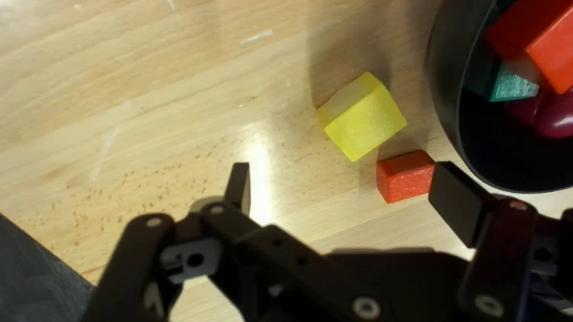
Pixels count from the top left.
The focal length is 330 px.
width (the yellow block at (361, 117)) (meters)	0.038
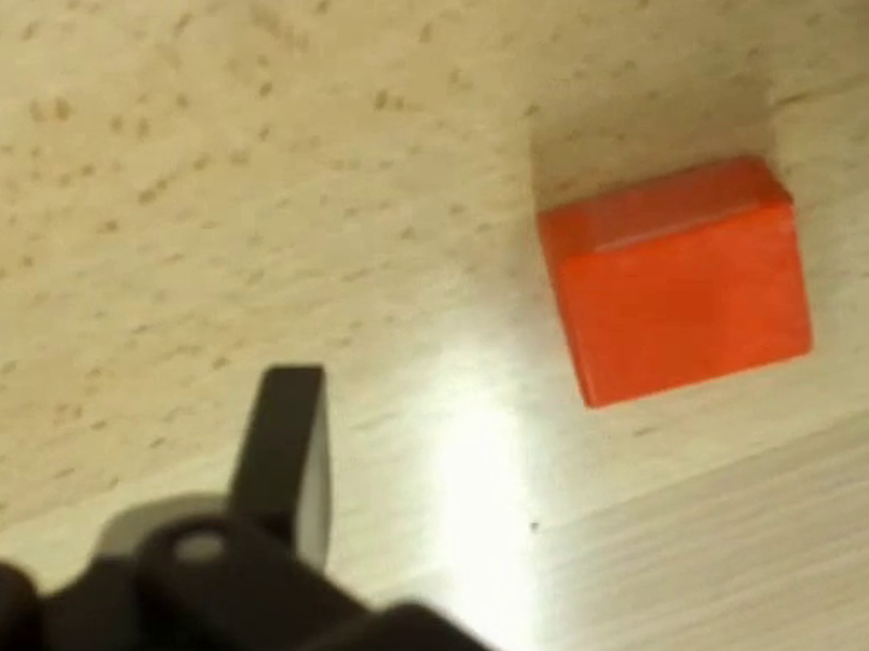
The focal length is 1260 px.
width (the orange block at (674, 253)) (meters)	0.036
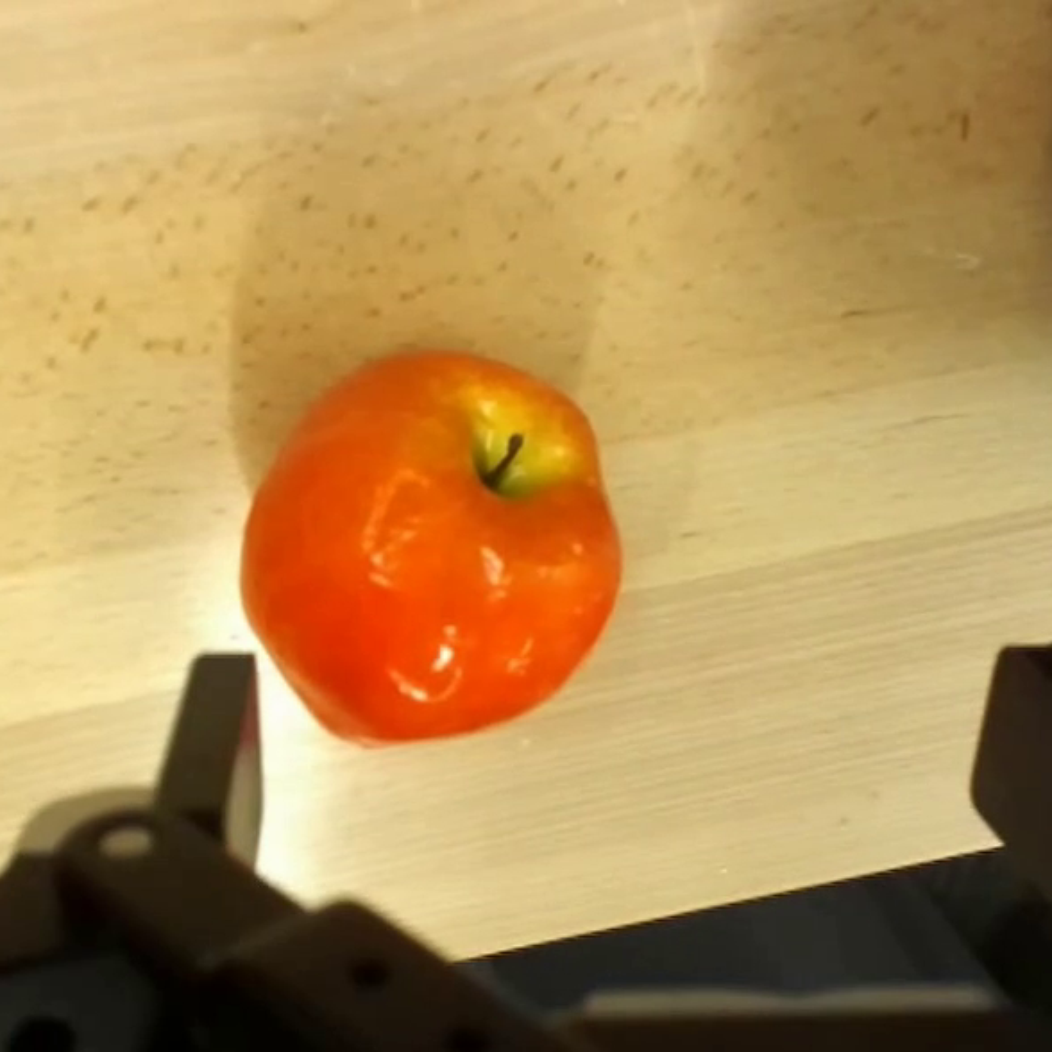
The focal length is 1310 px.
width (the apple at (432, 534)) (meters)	0.072
